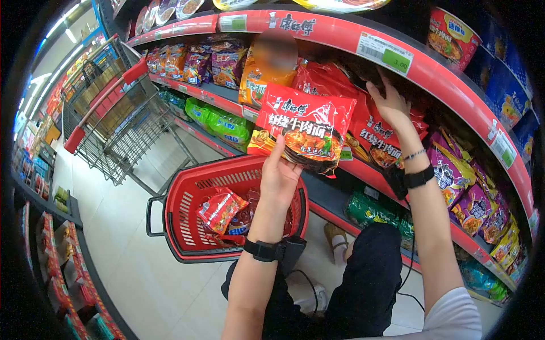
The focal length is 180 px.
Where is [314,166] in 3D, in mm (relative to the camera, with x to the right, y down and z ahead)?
(64, -7, 305)

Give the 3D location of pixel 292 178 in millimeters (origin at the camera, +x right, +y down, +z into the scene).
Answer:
(26, 16, 341)

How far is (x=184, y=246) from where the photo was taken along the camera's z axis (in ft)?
1.52

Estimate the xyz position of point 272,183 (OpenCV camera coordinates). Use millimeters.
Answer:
(-10, 22, 296)

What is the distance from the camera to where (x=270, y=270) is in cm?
27.8

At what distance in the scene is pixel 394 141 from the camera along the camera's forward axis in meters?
0.32

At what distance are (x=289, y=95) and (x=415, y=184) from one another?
0.28 meters

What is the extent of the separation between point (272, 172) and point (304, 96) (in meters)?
0.15

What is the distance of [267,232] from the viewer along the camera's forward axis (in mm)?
282

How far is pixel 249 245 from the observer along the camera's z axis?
280 mm

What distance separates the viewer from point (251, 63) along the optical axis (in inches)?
17.05

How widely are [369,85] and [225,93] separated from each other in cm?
44.5

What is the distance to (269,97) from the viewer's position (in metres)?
0.32

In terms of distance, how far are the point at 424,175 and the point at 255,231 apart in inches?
11.93

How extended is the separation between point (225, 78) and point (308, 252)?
77.7 centimetres

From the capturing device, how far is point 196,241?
550mm

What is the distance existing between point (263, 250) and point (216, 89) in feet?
1.77

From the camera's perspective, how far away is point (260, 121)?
33.6 cm
